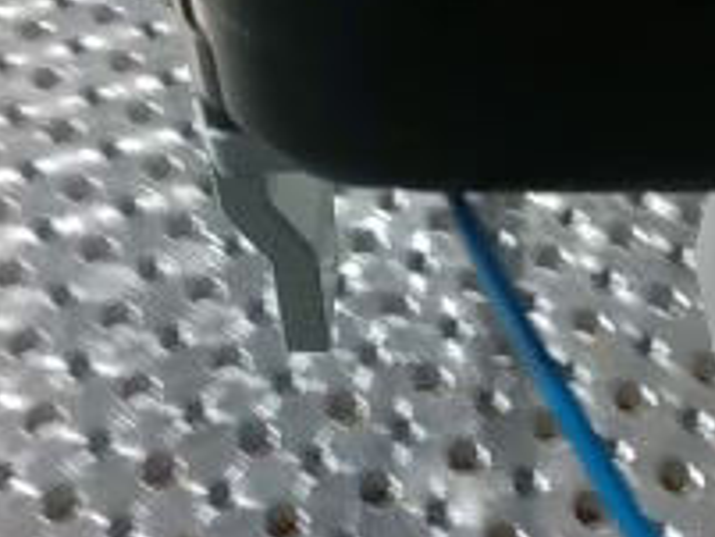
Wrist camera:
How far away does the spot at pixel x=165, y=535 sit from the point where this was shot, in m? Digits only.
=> 0.221
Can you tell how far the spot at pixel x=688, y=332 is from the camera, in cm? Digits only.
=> 24.3
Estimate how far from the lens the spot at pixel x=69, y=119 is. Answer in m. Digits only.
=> 0.289
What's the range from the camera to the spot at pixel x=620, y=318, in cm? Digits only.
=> 24.6
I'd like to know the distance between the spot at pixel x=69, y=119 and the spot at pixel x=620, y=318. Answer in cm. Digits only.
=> 15.1
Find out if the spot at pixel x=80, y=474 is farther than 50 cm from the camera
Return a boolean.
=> false
